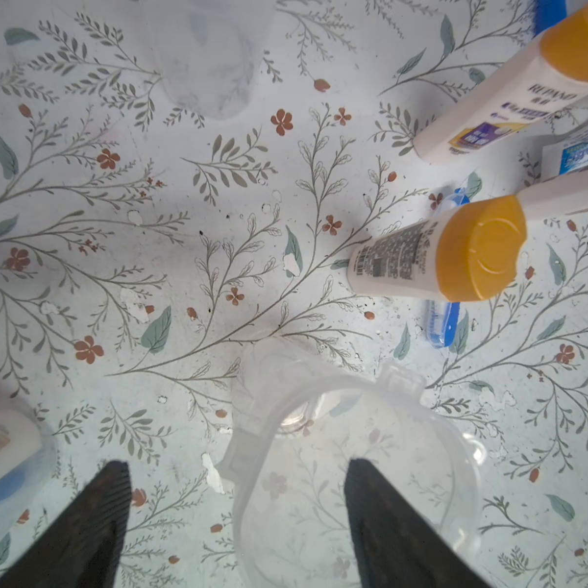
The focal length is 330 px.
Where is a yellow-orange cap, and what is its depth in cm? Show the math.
Position in the image: (483, 235)
Endpoints: (475, 202), (486, 298)
Apparent size = sqrt((486 - 475)^2 + (298 - 202)^2) = 97 px
Real size ≈ 3.8 cm
Distance = focal length * real size / apparent size = 330 * 3.8 / 97 = 12.9 cm
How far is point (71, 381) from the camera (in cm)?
23.2
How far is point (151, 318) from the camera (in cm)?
23.4
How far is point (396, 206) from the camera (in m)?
0.243
